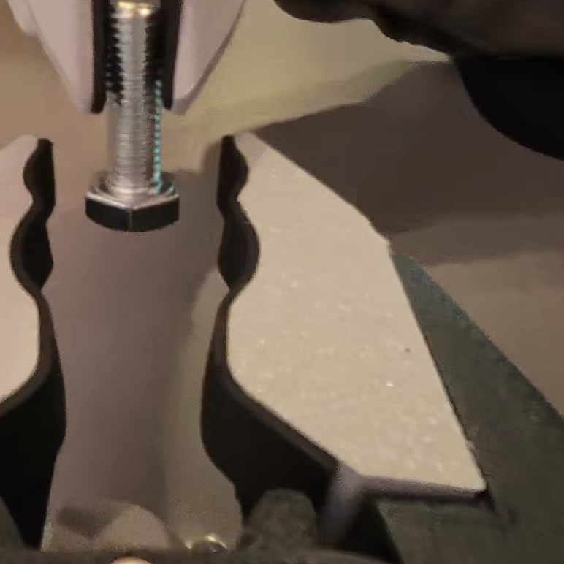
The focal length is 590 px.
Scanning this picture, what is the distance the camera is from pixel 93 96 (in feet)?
0.282

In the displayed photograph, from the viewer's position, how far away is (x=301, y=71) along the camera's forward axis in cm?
32.8

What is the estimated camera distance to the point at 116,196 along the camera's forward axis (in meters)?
0.098

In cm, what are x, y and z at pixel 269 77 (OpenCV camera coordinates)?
(-0.9, -11.5, 32.1)

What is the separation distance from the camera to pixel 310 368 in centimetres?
7.9

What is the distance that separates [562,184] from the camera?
12.15 inches

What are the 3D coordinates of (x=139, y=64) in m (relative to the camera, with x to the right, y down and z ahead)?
(-0.023, -0.035, 0.088)

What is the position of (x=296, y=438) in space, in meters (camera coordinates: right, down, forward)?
(0.000, 0.016, 0.071)

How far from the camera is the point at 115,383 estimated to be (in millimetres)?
206

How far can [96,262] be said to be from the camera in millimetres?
232

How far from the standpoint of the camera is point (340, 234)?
0.331ft

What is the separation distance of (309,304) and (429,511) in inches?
1.14

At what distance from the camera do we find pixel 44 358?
0.072 m
